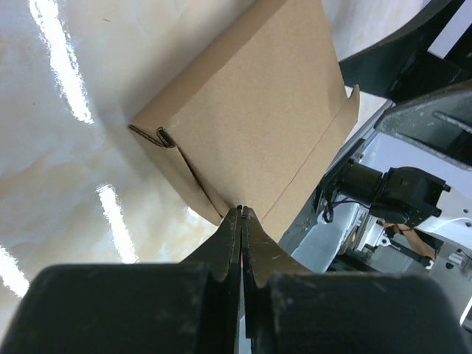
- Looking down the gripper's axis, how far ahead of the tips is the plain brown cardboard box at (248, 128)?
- About 2.9 centimetres.
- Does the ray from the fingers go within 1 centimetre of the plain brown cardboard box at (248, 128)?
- No.
